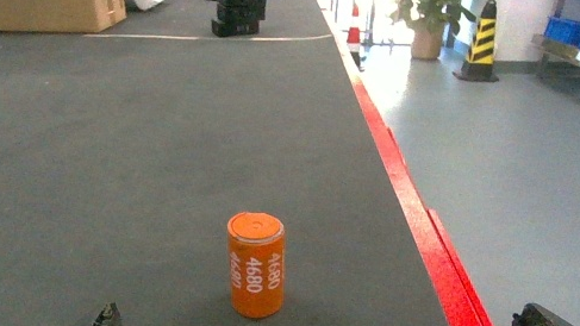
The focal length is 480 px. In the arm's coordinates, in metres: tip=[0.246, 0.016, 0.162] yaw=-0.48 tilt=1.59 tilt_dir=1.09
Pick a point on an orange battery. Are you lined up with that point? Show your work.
Orange battery: pixel (256, 263)
Going straight down, the gripper lands: below the image
Error right in the image ≈ -0.023 m
Error up in the image ≈ 0.232 m
Image right, in the arm's axes = (cos(yaw), sin(yaw)) = (cos(-0.48), sin(-0.48)) = (0.887, -0.462)
Image up, in the arm's axes = (-sin(yaw), cos(yaw)) = (0.462, 0.887)
Move = error right · image right + error up · image up = -0.023 · (0.887, -0.462) + 0.232 · (0.462, 0.887) = (0.087, 0.216) m
New position = tip + move = (0.246, 0.016) + (0.087, 0.216) = (0.333, 0.232) m
Length of the move = √(0.087² + 0.216²) = 0.233 m
Lined up (within 0.02 m)? 0.233 ≥ 0.02, so no
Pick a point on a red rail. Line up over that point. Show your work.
Red rail: pixel (441, 263)
Going straight down, the gripper lands: below the image
Error right in the image ≈ 0.157 m
Error up in the image ≈ 0.316 m
Image right, in the arm's axes = (cos(yaw), sin(yaw)) = (cos(-0.48), sin(-0.48)) = (0.887, -0.462)
Image up, in the arm's axes = (-sin(yaw), cos(yaw)) = (0.462, 0.887)
Move = error right · image right + error up · image up = 0.157 · (0.887, -0.462) + 0.316 · (0.462, 0.887) = (0.285, 0.208) m
New position = tip + move = (0.246, 0.016) + (0.285, 0.208) = (0.531, 0.224) m
Length of the move = √(0.285² + 0.208²) = 0.353 m
Lined up before moving (within 0.02 m)? 0.353 ≥ 0.02, so no
